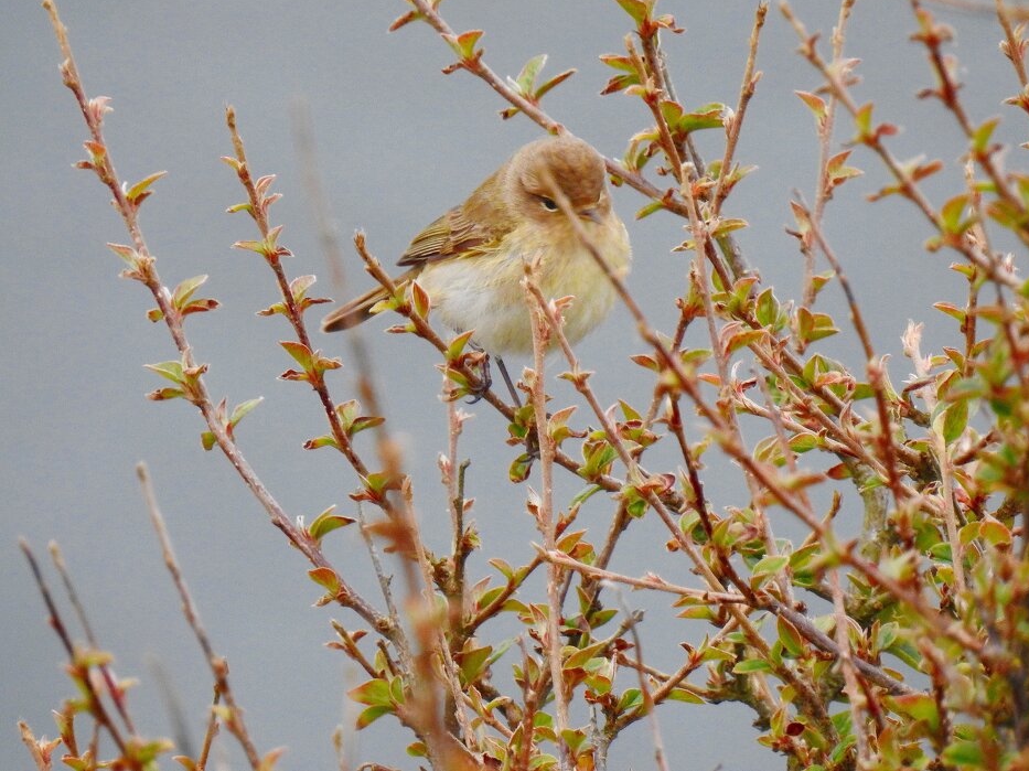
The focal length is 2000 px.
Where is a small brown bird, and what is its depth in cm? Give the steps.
Position in the image: (508, 241)
Endpoints: (325, 331), (608, 196)
Apparent size = √((608 - 325)² + (331 - 196)²) = 314 px
Physical size ≈ 9.5 cm
Depth = focal length · physical size / apparent size = 2000 · 9.5 / 314 = 60.5 cm
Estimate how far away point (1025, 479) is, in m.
0.340
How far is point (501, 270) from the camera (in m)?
0.605
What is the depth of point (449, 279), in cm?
61.9
